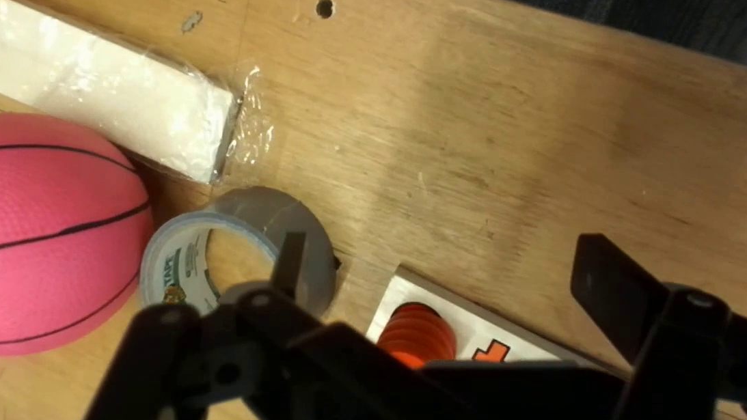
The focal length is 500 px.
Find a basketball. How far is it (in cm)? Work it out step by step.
Pixel: (31, 215)
Edges: (30, 114), (30, 352)
Span in pixels = 352 - 114 = 238 px
True span: about 10.9 cm
Depth = focal length * true span / span in pixels = 500 * 10.9 / 238 = 22.9 cm
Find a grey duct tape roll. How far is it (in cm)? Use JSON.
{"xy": [262, 214], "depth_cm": 24.5}
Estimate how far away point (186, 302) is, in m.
0.28
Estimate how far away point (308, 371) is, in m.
0.09
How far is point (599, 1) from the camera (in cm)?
97.6
